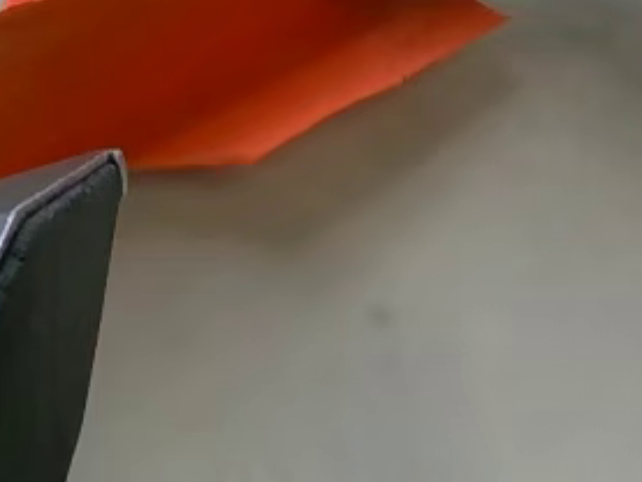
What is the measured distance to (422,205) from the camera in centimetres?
18.6

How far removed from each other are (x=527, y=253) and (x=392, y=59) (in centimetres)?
5.2

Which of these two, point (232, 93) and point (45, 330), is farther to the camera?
point (232, 93)

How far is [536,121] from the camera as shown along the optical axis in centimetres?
20.2

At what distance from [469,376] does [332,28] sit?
0.080 m

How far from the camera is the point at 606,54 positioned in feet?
0.705

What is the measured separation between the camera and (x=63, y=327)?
0.084 m

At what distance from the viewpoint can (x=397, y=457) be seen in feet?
0.525

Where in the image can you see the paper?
[156, 24]

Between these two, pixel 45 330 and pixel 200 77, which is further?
pixel 200 77

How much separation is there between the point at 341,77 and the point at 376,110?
1.0cm

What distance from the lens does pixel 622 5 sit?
224 mm

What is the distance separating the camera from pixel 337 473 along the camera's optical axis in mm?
157

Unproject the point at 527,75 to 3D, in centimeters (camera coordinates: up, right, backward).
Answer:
(3.8, 4.8, -20.8)

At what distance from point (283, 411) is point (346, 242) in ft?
0.117

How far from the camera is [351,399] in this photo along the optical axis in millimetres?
163

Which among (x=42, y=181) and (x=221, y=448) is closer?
(x=42, y=181)

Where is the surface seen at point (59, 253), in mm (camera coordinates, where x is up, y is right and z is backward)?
(-1, -23, -82)
